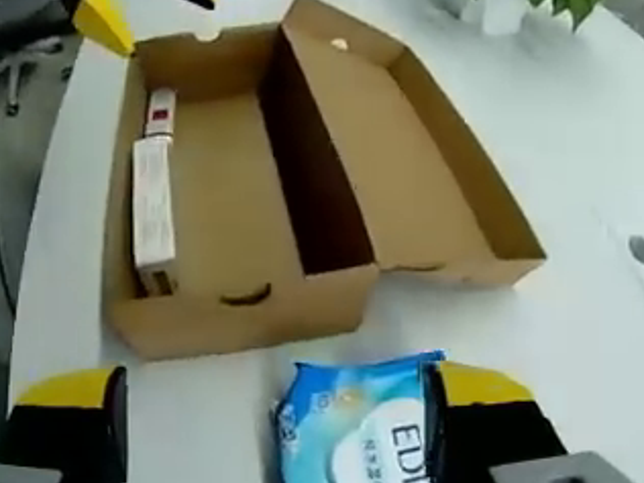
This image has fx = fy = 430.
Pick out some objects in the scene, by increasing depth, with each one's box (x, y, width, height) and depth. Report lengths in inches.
- small white box: [132, 137, 45, 159], 10.9 in
- small white box: [143, 88, 34, 49], 16.7 in

